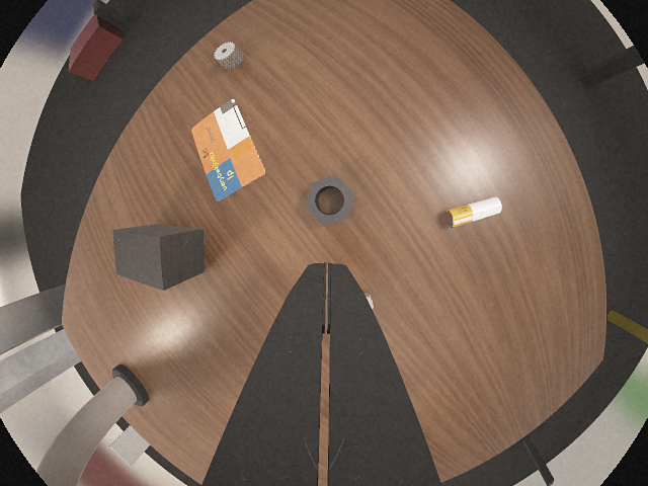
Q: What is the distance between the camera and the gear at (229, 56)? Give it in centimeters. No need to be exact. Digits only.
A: 15
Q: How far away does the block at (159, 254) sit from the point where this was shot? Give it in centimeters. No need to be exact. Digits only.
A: 14
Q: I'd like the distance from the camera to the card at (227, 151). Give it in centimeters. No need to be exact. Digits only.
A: 18
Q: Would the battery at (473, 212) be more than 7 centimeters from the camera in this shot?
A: Yes.
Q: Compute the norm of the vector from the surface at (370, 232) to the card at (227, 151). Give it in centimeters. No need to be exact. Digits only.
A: 14
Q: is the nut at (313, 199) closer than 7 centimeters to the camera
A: No.
